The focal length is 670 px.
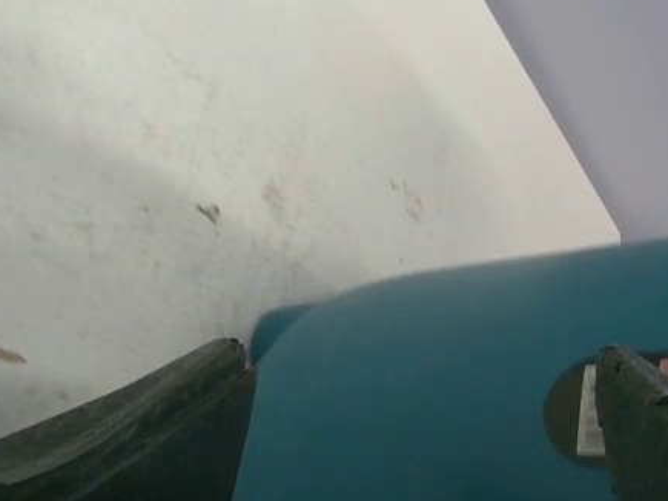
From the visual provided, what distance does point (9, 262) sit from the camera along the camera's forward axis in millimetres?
209

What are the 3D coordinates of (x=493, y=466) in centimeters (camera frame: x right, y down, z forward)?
(3.6, 4.9, 14.6)

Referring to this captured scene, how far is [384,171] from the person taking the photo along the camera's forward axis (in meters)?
0.376

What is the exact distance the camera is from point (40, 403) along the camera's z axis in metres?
0.212

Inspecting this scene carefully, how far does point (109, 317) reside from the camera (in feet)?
0.764

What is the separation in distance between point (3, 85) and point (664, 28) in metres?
0.487

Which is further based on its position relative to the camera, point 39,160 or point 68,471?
point 39,160

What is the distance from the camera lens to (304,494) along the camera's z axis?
0.169 meters

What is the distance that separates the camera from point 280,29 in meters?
0.315

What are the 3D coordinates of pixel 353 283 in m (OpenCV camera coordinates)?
(0.011, 0.017, 0.343)

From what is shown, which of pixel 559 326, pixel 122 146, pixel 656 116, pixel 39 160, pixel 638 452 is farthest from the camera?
pixel 656 116

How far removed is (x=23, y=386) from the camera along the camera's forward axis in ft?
0.685

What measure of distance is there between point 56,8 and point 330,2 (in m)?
0.155

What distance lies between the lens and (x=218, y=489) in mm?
131

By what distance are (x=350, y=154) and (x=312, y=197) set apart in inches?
1.65

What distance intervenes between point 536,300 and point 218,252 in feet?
0.459

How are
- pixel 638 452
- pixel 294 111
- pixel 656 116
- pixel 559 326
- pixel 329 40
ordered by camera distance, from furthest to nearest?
1. pixel 656 116
2. pixel 329 40
3. pixel 294 111
4. pixel 559 326
5. pixel 638 452

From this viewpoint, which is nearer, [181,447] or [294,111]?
[181,447]

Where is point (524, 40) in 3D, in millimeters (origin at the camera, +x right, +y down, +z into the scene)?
(164, -180, 559)

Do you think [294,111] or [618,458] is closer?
[618,458]

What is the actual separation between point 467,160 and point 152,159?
0.266 meters

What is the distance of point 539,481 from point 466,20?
0.409 meters

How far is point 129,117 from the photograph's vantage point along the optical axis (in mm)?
247
